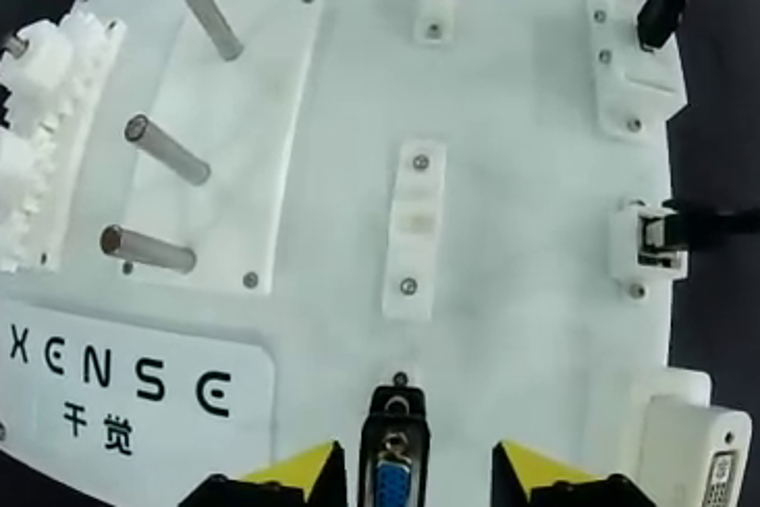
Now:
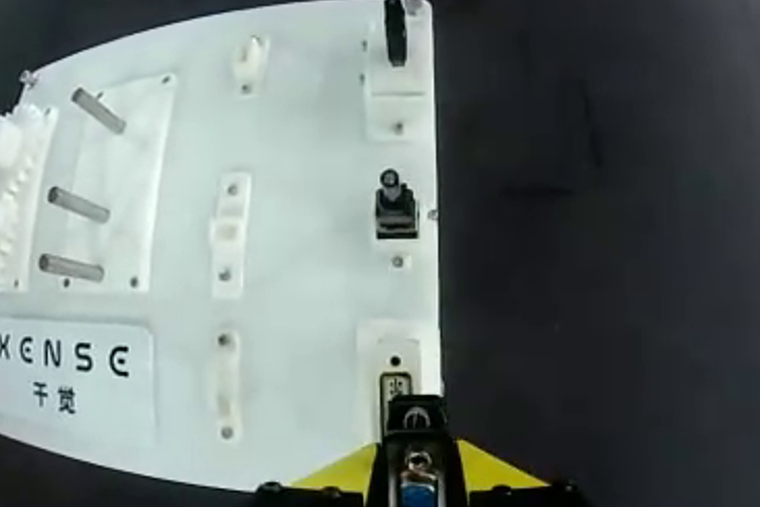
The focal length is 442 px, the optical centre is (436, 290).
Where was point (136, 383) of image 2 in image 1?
[240, 427]
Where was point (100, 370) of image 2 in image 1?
[178, 402]
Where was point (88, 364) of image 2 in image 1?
[157, 391]
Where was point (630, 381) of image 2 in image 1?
out of view
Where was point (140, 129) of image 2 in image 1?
[264, 61]
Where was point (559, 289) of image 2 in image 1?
[759, 333]
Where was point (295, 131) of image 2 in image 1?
[506, 102]
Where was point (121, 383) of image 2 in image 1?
[214, 424]
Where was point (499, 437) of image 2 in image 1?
hidden
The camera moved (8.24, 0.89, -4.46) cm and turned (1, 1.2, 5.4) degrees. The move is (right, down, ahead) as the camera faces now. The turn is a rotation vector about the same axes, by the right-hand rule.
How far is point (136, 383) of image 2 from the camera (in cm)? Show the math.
Same point in image 1: (240, 427)
Lens distortion: too large to triangulate
Depth: about 17.3 cm
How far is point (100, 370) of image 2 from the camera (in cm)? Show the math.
Same point in image 1: (178, 402)
Lens distortion: too large to triangulate
Depth: about 17.1 cm
